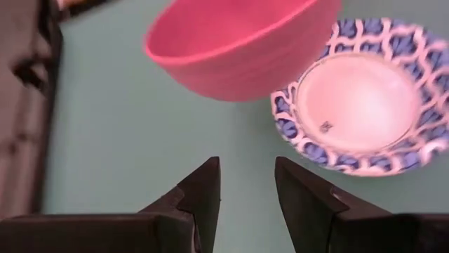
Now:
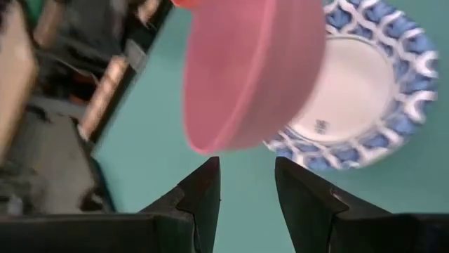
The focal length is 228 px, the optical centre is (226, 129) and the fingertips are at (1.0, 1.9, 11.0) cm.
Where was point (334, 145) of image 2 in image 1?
[335, 148]
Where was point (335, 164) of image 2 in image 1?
[333, 163]
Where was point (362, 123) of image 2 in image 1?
[368, 144]
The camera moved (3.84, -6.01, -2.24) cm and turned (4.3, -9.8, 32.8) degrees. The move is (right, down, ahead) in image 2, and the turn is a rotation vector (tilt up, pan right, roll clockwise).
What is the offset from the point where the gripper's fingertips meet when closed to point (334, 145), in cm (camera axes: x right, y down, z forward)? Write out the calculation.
Same point in image 1: (335, 148)
Lens distortion: small
Corrected for the turn = (335, 148) rotated by (-4.3, 9.8, -32.8) degrees = (382, 87)
Parallax in y = 87 - 145 = -58 px
Pixels from centre = 87 - 129 = -42 px
Depth = (focal length * move down - pixels from centre * move ahead) / parallax = (228 * (-6.01) - (-42) * (-2.24)) / (-58) = (-1370.28 - 94.08) / (-58) = -1464.36 / (-58) = 25.2 cm
Right of the camera = (x - centre x) * depth / focal length = (334 - 226) * 25.2 / 228 = 11.9 cm
Down from the camera = (y - centre y) * depth / focal length = (145 - 129) * 25.2 / 228 = 1.8 cm
From the fingertips = (right, down, depth) - fingertips = (11.9, 1.8, 25.2) - (1.0, 1.9, 11.0) = (10.9, -0.1, 14.2) cm
Is that point where the fingertips would close? no
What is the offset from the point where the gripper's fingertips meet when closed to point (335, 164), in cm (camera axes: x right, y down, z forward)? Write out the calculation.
Same point in image 1: (333, 163)
Lens distortion: small
Corrected for the turn = (333, 163) rotated by (-4.3, 9.8, -32.8) degrees = (390, 102)
Parallax in y = 102 - 164 = -62 px
Pixels from centre = 102 - 129 = -27 px
Depth = (focal length * move down - pixels from centre * move ahead) / parallax = (228 * (-6.01) - (-27) * (-2.24)) / (-62) = (-1370.28 - 60.48) / (-62) = -1430.76 / (-62) = 23.1 cm
Right of the camera = (x - centre x) * depth / focal length = (335 - 226) * 23.1 / 228 = 11.0 cm
Down from the camera = (y - centre y) * depth / focal length = (164 - 129) * 23.1 / 228 = 3.5 cm
From the fingertips = (right, down, depth) - fingertips = (11.0, 3.5, 23.1) - (1.0, 1.9, 11.0) = (10.0, 1.6, 12.1) cm
Is that point where the fingertips would close? no
